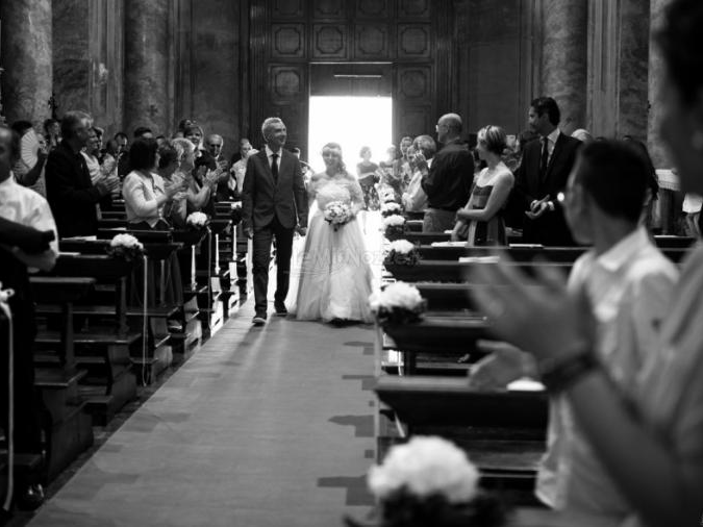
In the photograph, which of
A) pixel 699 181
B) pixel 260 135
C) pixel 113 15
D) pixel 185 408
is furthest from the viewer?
pixel 260 135

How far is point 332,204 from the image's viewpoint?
12.1 meters

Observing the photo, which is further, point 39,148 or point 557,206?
point 39,148

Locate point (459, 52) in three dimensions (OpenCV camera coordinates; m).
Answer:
(2.46, -4.79, 26.48)

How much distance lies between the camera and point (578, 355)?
1.57 meters

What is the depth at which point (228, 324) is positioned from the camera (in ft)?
38.8

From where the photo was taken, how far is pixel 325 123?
89.8 ft

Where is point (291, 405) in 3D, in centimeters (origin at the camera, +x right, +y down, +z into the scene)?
(-41, 97, 795)

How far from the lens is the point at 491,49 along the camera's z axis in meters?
25.7

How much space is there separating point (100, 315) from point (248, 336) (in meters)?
2.76

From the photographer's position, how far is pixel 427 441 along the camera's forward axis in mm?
2135

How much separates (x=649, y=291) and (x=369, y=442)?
4.48m

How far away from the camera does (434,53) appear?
87.8ft

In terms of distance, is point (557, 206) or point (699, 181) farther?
point (557, 206)

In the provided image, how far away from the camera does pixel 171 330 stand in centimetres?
1012

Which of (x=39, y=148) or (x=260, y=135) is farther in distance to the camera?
(x=260, y=135)

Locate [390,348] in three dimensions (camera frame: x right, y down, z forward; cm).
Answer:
(22, 48, 659)

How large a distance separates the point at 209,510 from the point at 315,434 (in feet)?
5.69

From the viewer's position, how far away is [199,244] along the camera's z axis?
460 inches

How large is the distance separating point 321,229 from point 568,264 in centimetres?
530

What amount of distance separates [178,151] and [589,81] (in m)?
10.0

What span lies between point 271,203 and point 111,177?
340 cm

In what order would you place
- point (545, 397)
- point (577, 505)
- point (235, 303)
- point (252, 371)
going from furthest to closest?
point (235, 303) > point (252, 371) > point (545, 397) > point (577, 505)
